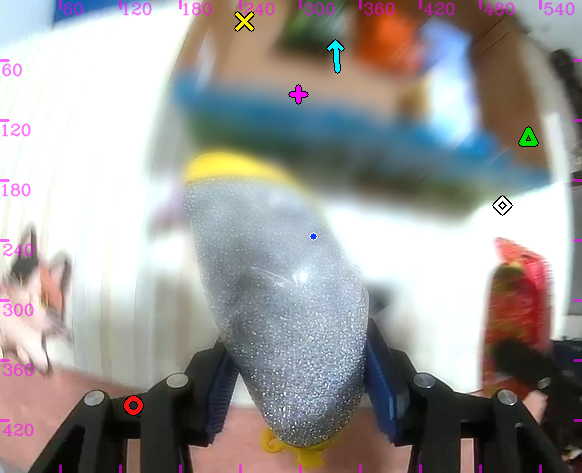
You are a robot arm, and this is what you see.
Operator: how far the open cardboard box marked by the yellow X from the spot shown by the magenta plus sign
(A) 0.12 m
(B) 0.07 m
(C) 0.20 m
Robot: (A) 0.12 m
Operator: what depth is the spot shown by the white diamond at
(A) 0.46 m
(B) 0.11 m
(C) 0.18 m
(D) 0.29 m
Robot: (D) 0.29 m
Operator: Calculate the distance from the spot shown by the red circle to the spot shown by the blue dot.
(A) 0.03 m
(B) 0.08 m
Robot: (B) 0.08 m
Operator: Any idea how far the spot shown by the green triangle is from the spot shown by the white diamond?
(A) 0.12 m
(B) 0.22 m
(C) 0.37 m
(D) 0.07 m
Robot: (A) 0.12 m
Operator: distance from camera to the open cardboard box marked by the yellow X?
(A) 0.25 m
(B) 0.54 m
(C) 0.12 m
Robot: (A) 0.25 m
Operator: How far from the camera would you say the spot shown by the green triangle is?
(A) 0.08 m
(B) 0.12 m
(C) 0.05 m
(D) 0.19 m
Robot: (D) 0.19 m
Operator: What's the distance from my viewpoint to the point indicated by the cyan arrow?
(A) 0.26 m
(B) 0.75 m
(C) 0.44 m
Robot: (A) 0.26 m
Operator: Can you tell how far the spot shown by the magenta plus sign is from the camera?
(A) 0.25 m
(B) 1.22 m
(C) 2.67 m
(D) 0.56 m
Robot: (A) 0.25 m
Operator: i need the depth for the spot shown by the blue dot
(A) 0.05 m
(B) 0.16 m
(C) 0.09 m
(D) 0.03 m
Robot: (C) 0.09 m
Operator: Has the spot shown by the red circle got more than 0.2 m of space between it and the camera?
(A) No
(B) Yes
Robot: (A) No
